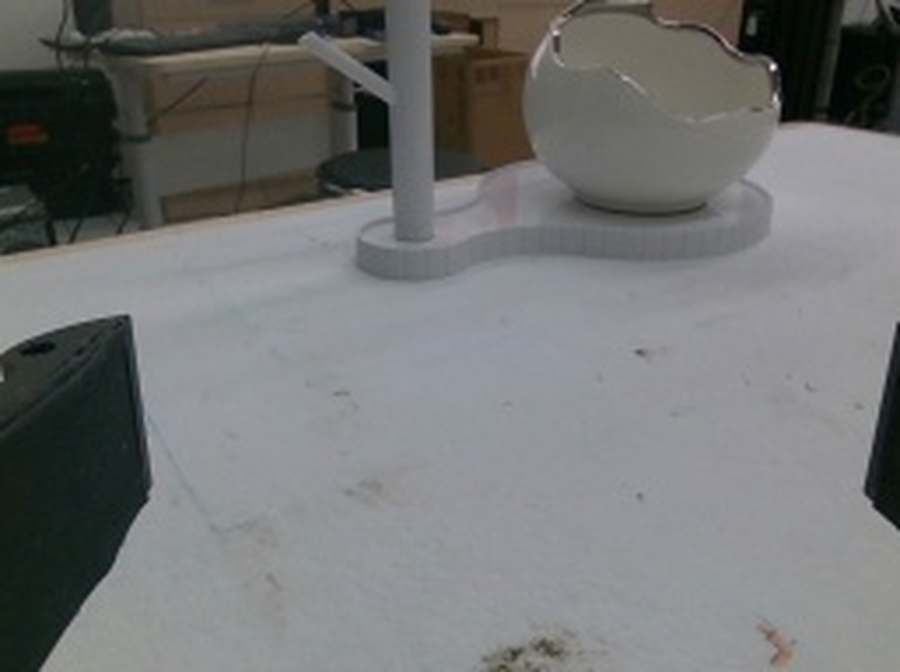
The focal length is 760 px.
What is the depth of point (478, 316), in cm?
32.2
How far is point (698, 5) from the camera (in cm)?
294.0
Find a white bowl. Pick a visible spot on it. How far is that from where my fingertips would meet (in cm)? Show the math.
Where the fingertips would meet: pixel (495, 358), depth ≈ 11.4 cm
White bowl: pixel (649, 103), depth ≈ 36.0 cm
Ahead = object depth − fingertip depth = 36.0 − 11.4 = 24.6 cm
Right of the fingertips ≈ 9.4 cm
Down from the fingertips ≈ -10.5 cm
Straight-line distance = √(ahead² + right² + down²) = √(24.6² + 9.4² + (-10.5)²) = 28.4 cm
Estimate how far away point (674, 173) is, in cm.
37.9
